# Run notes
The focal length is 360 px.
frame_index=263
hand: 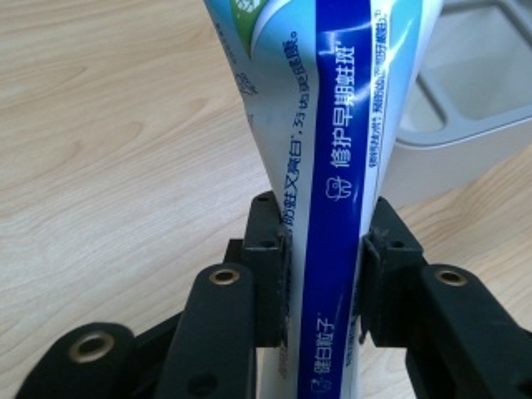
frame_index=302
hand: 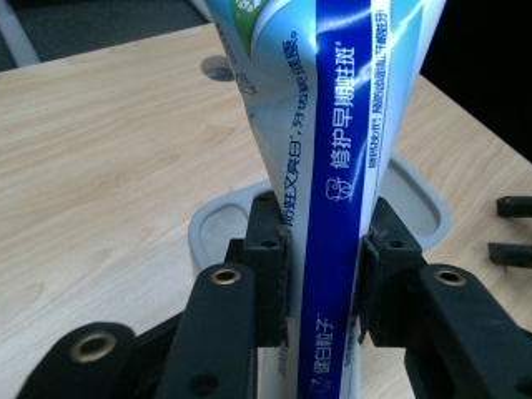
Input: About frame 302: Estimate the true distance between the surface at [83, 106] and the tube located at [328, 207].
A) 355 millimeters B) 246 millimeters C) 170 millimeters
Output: A)
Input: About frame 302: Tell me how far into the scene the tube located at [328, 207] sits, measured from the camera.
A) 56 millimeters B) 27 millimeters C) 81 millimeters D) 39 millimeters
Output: C)
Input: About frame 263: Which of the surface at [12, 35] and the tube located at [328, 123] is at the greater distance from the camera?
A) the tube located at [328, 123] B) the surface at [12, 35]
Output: B)
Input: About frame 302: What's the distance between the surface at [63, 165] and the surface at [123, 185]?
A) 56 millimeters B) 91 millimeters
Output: A)
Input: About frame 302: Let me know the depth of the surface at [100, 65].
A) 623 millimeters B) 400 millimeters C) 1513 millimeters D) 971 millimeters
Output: B)
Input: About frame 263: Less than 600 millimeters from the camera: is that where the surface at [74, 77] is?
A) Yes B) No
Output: A)
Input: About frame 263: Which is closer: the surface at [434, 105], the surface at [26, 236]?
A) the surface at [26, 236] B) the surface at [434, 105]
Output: B)
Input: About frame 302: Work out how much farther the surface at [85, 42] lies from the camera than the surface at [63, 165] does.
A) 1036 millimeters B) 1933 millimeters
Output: A)
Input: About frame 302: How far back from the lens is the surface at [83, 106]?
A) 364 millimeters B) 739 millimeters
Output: A)
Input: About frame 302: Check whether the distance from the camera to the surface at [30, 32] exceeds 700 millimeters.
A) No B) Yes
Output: B)
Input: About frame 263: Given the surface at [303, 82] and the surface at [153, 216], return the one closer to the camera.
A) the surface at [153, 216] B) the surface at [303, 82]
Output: B)
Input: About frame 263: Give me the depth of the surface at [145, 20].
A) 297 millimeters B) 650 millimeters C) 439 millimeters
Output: A)
